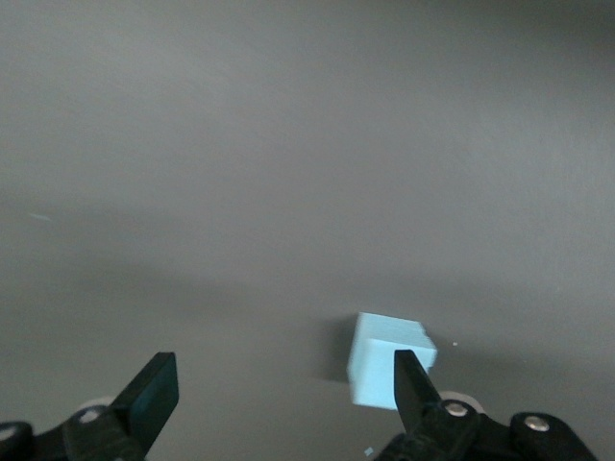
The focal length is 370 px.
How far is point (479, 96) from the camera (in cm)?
33.2
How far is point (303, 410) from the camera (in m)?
0.388
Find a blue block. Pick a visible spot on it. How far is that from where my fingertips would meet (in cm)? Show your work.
Where the fingertips would meet: at (287, 375), depth ≈ 16.4 cm
Blue block: at (381, 335), depth ≈ 32.3 cm
Ahead = object depth - fingertip depth = 32.3 - 16.4 = 15.9 cm
Right of the fingertips ≈ 7.2 cm
Down from the fingertips ≈ 2.6 cm
Distance = √(ahead² + right² + down²) = √(15.9² + 7.2² + 2.6²) = 17.6 cm
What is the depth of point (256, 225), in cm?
35.7
